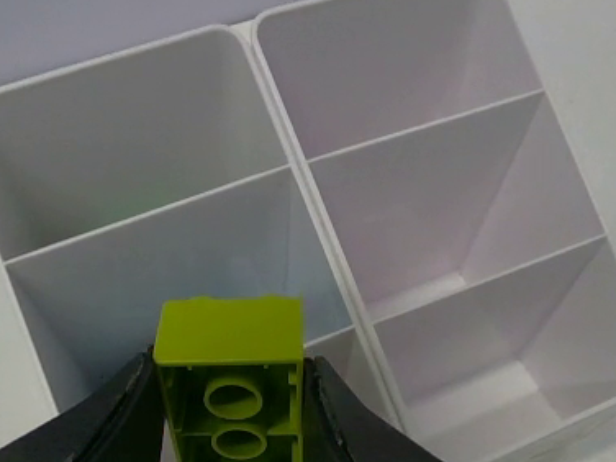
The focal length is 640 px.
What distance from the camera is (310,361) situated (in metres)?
0.137

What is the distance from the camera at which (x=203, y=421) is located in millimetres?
145

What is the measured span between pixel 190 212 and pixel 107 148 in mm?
50

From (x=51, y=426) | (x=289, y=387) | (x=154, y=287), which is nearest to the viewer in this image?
(x=51, y=426)

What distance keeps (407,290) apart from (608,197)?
5.11 inches

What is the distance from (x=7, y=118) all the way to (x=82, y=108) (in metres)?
0.024

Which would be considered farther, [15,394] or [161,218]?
[15,394]

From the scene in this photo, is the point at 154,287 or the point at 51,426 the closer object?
the point at 51,426

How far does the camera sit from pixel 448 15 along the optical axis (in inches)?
9.92

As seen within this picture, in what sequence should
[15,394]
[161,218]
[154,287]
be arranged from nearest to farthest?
[161,218]
[154,287]
[15,394]

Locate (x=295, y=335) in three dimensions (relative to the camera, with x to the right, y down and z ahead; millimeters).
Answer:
(-3, 22, 132)

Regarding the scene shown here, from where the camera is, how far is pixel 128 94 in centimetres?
21.5

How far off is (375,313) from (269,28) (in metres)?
0.143

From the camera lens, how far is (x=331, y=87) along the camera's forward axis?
25.3cm

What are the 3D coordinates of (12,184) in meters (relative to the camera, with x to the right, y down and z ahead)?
(-0.102, -0.016, 0.216)

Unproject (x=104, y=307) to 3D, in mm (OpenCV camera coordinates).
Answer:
(-71, 27, 218)

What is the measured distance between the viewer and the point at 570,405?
0.879 feet

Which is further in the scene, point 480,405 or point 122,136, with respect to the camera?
point 480,405

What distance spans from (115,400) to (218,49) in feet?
0.469

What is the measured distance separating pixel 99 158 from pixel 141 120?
0.070 feet

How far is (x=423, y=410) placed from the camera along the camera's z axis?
0.909 ft

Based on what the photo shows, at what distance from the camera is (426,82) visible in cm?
27.4

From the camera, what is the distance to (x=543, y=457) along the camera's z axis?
25.6cm
